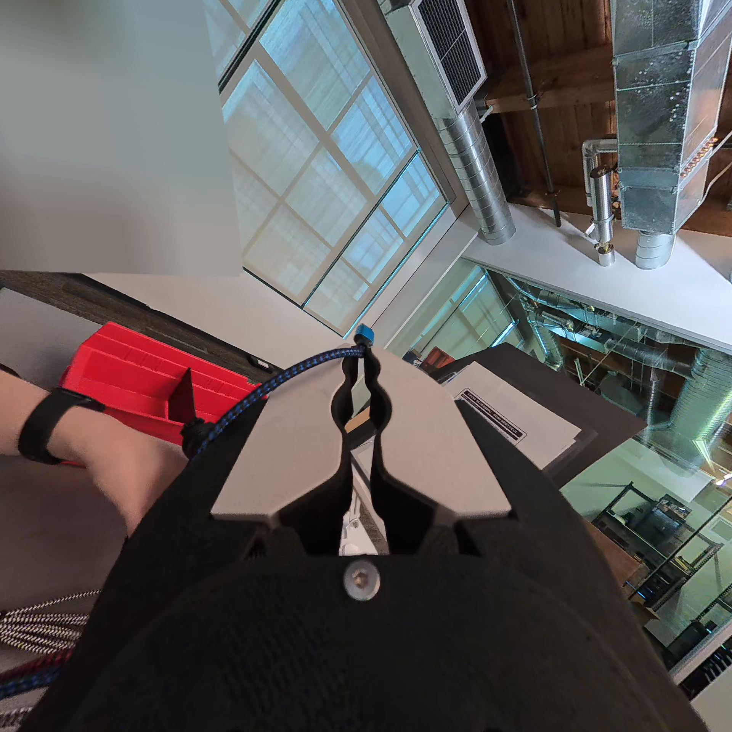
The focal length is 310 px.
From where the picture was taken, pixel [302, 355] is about 361 cm away.
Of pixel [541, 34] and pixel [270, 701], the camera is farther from pixel [541, 34].
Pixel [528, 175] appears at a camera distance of 339 cm.
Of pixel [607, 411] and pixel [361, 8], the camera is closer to pixel [607, 411].
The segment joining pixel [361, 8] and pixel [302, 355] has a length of 296 cm.
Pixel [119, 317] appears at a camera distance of 219 cm.
